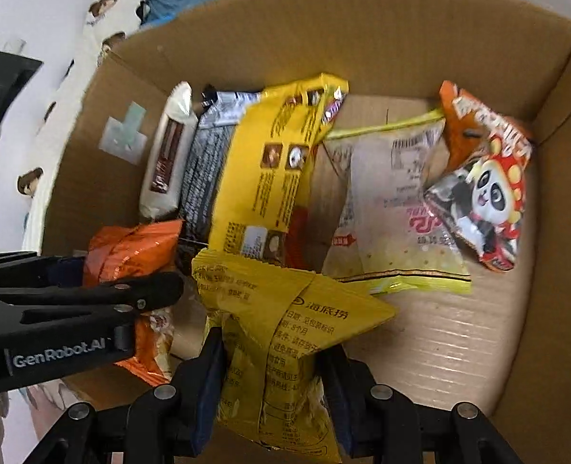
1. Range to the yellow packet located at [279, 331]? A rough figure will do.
About 9 cm.
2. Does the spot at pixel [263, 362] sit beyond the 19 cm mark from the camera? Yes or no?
No.
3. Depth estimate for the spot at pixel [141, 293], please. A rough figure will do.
About 12 cm.
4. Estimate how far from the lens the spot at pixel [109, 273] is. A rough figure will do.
About 13 cm.
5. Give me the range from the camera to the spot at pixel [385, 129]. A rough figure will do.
About 19 cm.
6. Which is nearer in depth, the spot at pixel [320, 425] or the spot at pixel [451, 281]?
The spot at pixel [320, 425].
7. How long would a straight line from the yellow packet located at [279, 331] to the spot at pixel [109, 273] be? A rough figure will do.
About 10 cm.
